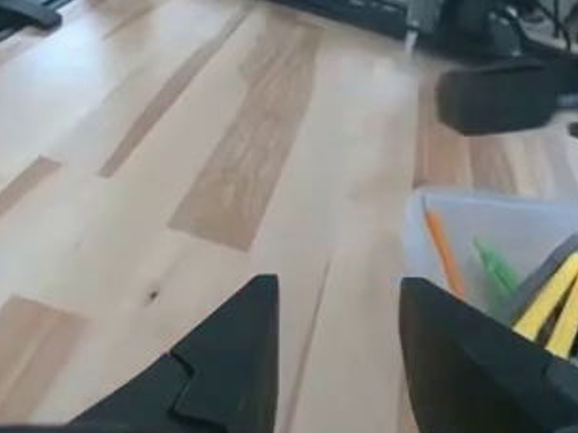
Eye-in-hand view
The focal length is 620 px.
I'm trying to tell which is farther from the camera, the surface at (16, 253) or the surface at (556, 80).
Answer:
The surface at (16, 253).
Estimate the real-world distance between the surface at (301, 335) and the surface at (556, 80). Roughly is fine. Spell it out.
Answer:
Sixteen centimetres.
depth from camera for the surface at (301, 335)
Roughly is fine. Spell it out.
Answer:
Twenty-nine centimetres.
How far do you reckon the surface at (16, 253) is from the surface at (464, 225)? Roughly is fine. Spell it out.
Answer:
Twenty-four centimetres.
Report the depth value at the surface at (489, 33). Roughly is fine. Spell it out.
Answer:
Sixty-four centimetres.
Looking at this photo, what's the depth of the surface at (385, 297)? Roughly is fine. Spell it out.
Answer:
Thirty-three centimetres.
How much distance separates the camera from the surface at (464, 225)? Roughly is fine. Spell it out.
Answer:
Thirty-six centimetres.
